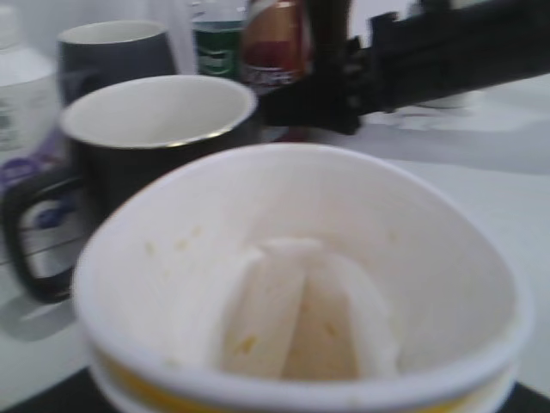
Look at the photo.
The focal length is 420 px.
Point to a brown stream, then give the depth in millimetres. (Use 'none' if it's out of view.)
none
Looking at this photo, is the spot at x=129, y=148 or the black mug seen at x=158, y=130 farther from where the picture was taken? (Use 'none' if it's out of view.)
black mug seen at x=158, y=130
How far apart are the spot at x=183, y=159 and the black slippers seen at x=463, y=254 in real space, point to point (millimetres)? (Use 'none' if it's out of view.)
none
